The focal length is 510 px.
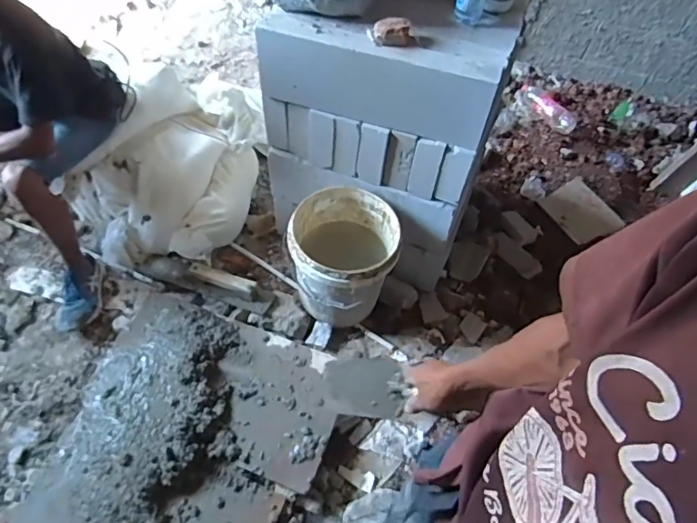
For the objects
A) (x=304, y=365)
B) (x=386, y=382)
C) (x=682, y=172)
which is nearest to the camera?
(x=386, y=382)

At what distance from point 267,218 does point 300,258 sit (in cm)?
61.0

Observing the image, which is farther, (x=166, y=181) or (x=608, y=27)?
(x=608, y=27)

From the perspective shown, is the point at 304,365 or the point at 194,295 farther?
the point at 194,295

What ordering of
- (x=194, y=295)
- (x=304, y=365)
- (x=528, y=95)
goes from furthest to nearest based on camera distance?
(x=528, y=95)
(x=194, y=295)
(x=304, y=365)

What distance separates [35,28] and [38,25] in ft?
0.089

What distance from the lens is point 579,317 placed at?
412mm

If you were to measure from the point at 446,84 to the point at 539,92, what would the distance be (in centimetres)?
151.2

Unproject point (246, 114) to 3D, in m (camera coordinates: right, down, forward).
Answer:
(-0.408, -0.589, 2.002)

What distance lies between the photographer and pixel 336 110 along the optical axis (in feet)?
4.425

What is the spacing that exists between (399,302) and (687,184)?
136.5 centimetres

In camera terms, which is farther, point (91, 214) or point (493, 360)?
point (91, 214)

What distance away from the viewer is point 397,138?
4.447 ft

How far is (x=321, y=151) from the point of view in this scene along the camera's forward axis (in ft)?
4.885

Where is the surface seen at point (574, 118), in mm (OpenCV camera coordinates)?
(1060, -669, 2373)

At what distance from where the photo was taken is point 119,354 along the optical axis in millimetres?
1530

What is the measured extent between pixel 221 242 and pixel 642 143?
6.729 ft

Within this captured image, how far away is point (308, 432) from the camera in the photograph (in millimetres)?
1429

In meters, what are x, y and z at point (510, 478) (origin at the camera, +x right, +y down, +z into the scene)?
(0.133, 0.178, 0.422)

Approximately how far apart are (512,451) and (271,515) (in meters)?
1.099

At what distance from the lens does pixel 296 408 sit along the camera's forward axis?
1472 millimetres

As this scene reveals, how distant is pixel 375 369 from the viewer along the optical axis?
0.849 meters

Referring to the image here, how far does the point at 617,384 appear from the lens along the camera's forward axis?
0.300 meters
